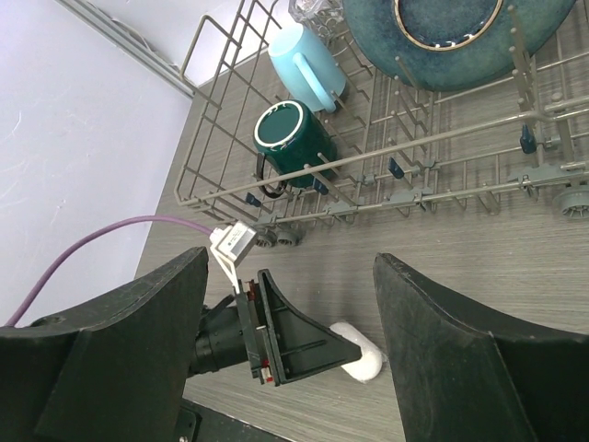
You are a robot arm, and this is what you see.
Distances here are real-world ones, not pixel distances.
est. distance the spot at pixel (524, 224) to the spot at pixel (560, 280): 6 centimeters
distance camera to the spot at pixel (490, 119): 40 centimeters
the spot at pixel (398, 299) observed depth: 12 centimeters
the spot at pixel (251, 410) vs the spot at pixel (560, 280) closest: the spot at pixel (560, 280)
